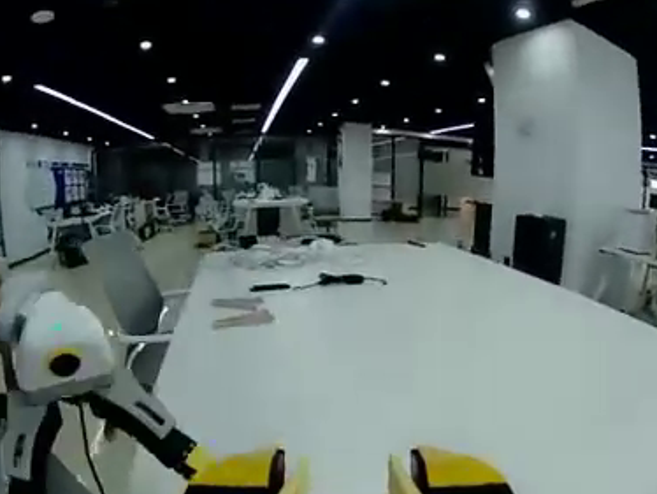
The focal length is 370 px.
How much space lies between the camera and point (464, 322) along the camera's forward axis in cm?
82.1

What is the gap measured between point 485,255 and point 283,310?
2.959m

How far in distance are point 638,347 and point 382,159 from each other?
17.392ft

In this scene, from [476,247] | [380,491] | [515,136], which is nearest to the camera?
[380,491]

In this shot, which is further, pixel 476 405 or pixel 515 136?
pixel 515 136

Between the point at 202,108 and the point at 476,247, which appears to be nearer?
the point at 476,247

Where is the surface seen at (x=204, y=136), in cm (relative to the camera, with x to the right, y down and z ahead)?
(-215.2, -195.9, 602.8)

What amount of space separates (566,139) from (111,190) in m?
6.927

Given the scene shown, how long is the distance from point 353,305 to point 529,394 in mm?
530

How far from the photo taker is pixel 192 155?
607.3cm

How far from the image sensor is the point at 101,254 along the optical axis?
1.233 metres

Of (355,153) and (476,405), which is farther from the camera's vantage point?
(355,153)

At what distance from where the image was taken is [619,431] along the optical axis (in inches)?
14.46

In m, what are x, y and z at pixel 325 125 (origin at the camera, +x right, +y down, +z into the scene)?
(-0.061, -2.024, 5.955)

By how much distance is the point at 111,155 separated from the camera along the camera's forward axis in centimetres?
593.8

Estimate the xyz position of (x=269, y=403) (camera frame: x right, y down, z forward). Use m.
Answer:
(-0.091, 0.233, 0.517)

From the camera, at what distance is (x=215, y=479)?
0.258ft

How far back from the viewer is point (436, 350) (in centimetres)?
68.4

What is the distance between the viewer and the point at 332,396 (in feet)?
1.762

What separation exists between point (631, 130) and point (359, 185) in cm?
401.6

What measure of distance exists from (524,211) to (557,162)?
1.803 ft

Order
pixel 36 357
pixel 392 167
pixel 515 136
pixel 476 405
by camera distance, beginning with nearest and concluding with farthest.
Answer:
1. pixel 36 357
2. pixel 476 405
3. pixel 515 136
4. pixel 392 167

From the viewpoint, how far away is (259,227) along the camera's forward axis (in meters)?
5.483
